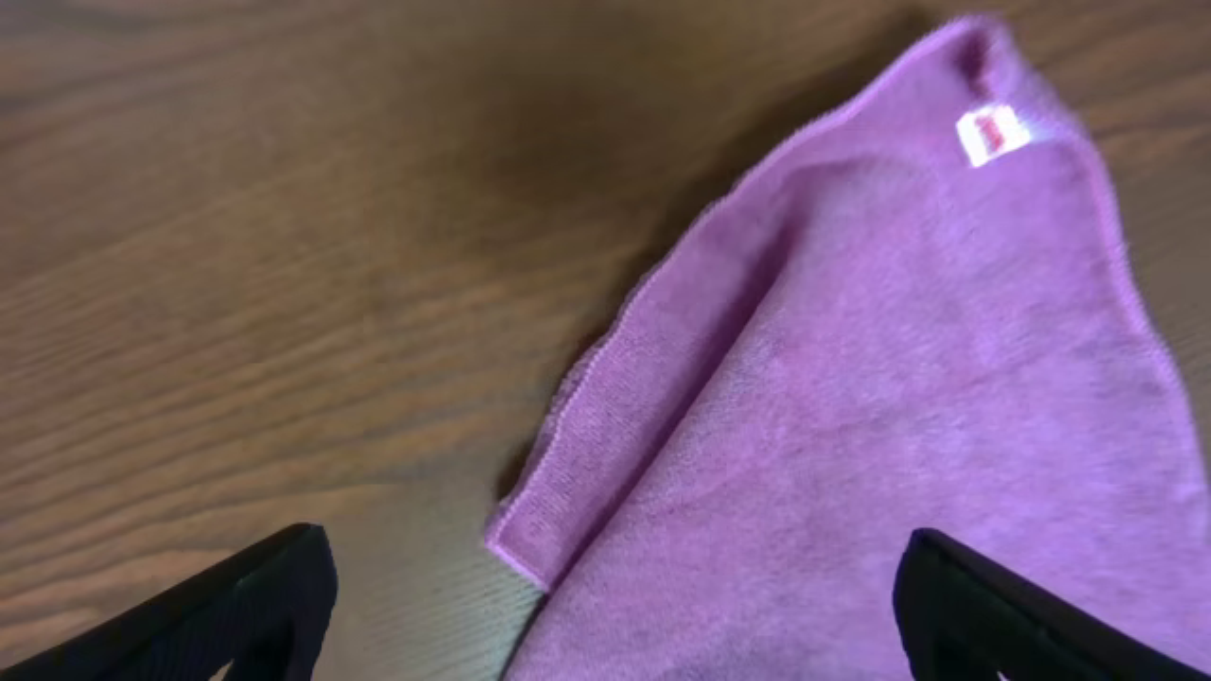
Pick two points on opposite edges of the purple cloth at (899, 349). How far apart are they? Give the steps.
True size ≈ 23.7 cm
Edges: (583, 359), (1160, 341)
Apparent size = √((1160 − 583)² + (359 − 341)²) = 577 px
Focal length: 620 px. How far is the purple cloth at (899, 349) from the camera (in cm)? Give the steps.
Distance from the camera = focal length × true size / apparent size = 620 × 23.7 / 577 = 25.5 cm
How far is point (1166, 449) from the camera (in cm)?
24.8
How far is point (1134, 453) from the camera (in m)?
0.248
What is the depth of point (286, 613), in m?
0.083
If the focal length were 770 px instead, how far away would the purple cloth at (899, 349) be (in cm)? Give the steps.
Distance from the camera = focal length × true size / apparent size = 770 × 23.7 / 577 = 31.6 cm
